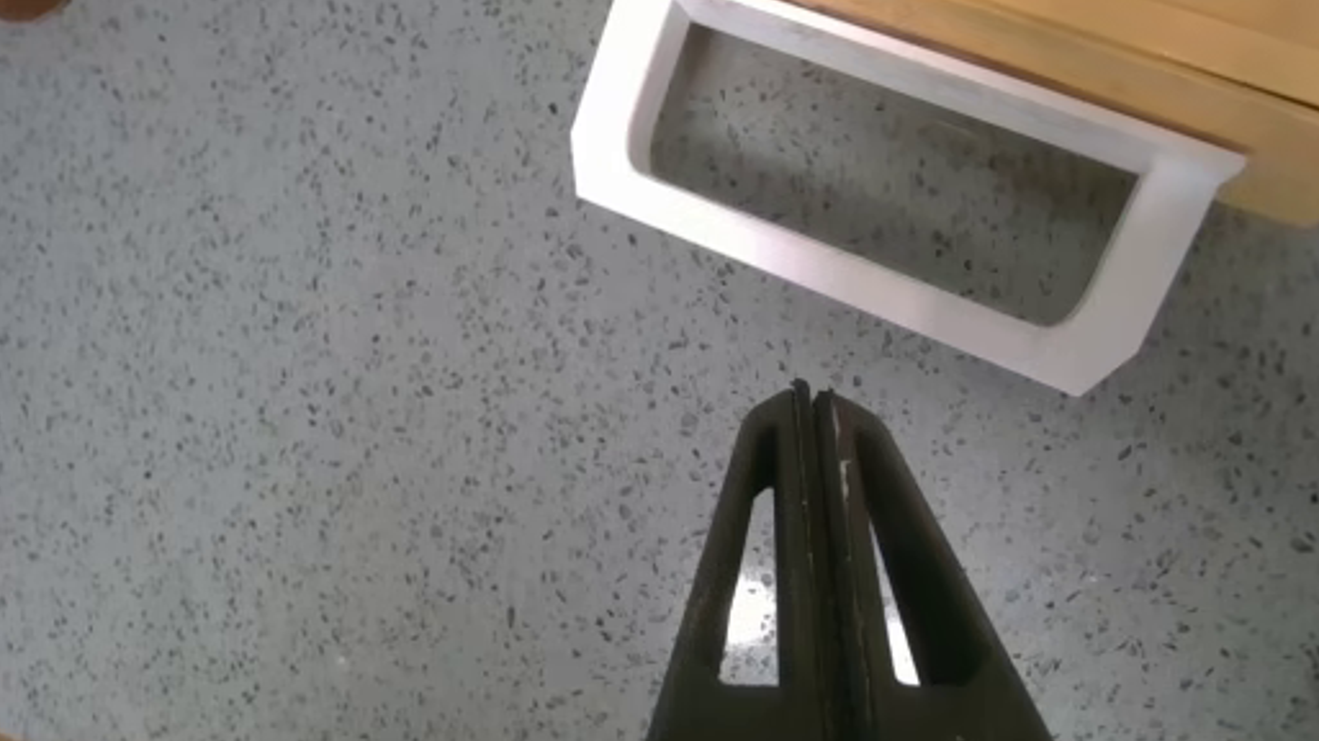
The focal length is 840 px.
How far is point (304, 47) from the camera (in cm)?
27.2
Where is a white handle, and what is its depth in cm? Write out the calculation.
Position in the image: (1068, 356)
Opposite edges: (589, 78), (1170, 279)
Size in the image = √((1170 - 589)² + (279 - 78)²) = 615 px
True size ≈ 14.4 cm
Depth = focal length × true size / size in the image = 840 × 14.4 / 615 = 19.7 cm
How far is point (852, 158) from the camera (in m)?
0.233
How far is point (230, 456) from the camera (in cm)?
30.0
